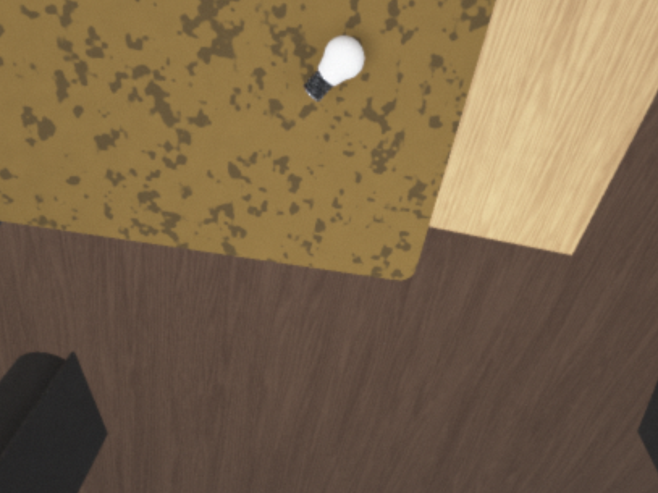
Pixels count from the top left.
What's the straight distance from the point at 398,16 over to the bulb at 335,67 (millimetres)?
Answer: 42 millimeters.
Estimate the camera's range to the bulb at 335,67. (in millimetres)
Answer: 283 millimeters.
For the log: distance between the point at 34,223 and the point at 568,427 (millimetres)?
Answer: 1524 millimeters.
Estimate how far from the lens the point at 206,189 is. (in millimetres)
Answer: 340 millimeters.
From this vantage point, how far off is the point at 101,307 (millimetres)?
Answer: 1309 millimeters.
Estimate depth: the point at 78,86. (in millimetres)
Answer: 312 millimeters.
Compared with the point at 568,427, is the point at 398,16 closer to the camera? Write 1 for yes and 0 for no.
Answer: 1
Tell me if the point at 34,223 is beyond 880 millimeters from the camera. Write 1 for yes and 0 for no.
Answer: 0
